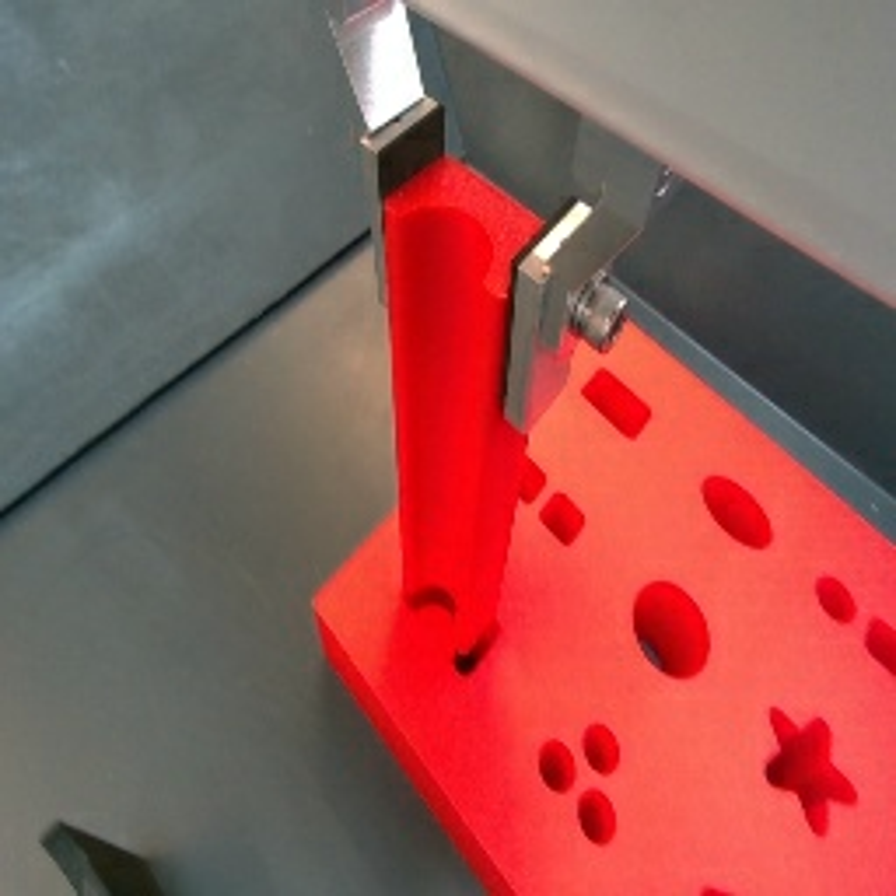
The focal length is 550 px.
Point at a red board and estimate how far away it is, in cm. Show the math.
Position in the image: (687, 687)
Edges: (471, 857), (855, 515)
Apparent size = √((855 - 471)² + (857 - 515)²) = 514 px
Physical size ≈ 23.4 cm
Distance = focal length · physical size / apparent size = 550 · 23.4 / 514 = 25.0 cm
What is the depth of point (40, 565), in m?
0.290
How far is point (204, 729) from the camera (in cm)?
26.1
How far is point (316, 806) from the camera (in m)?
0.250
